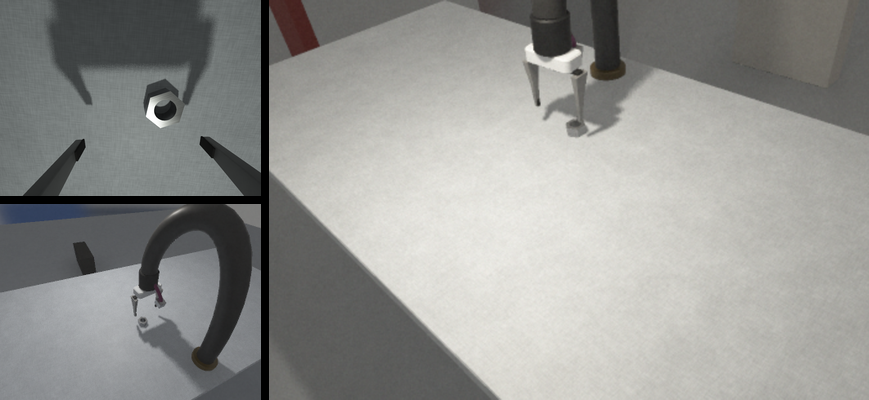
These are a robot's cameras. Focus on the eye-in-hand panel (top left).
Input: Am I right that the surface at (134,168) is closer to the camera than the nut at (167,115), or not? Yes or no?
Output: no
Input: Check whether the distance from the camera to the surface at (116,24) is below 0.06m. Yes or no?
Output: no
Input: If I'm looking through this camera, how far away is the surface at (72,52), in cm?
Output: 13.3cm
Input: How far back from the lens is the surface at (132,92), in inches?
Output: 5.7in
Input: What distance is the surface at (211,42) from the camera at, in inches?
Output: 5.0in
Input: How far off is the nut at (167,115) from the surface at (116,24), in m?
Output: 0.119m
